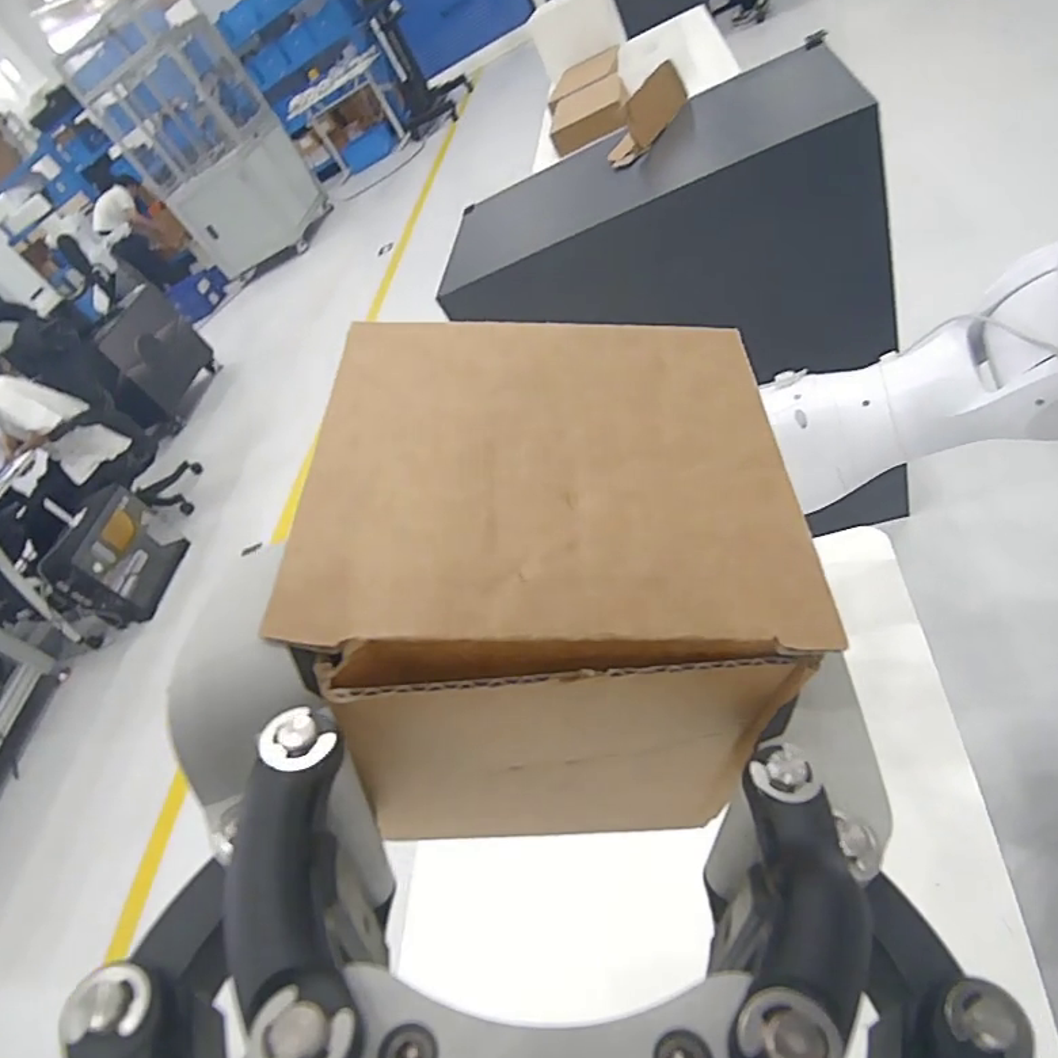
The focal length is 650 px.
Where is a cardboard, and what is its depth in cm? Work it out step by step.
Location: (602, 63)
Endpoints: (549, 95), (617, 56)
Size in pixels = √((617 − 549)² + (95 − 56)²) = 78 px
Real size ≈ 23.6 cm
Distance from the camera = focal length × real size / size in pixels = 650 × 23.6 / 78 = 196.7 cm
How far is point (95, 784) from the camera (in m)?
2.346
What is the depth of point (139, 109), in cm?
518.7
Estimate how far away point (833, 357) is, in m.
1.171
